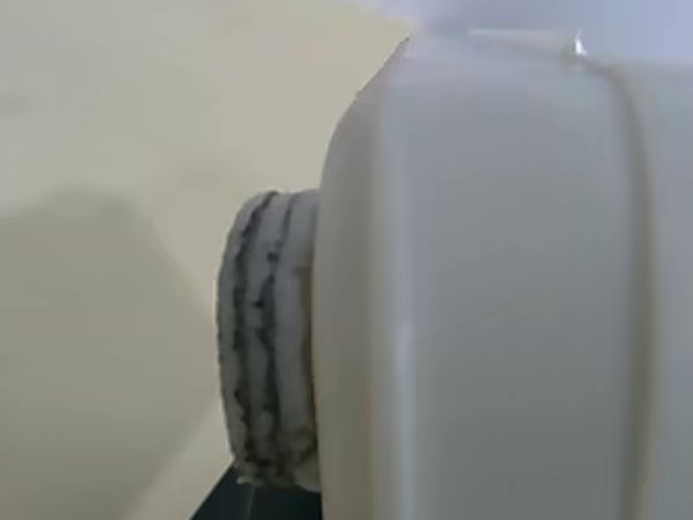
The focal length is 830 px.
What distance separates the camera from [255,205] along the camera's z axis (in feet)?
0.218

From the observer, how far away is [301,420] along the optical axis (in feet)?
0.197

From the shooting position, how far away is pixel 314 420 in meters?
0.060

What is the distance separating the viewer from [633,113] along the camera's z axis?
0.062 meters

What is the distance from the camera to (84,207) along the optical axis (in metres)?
0.289

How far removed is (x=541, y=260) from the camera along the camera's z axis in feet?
0.188
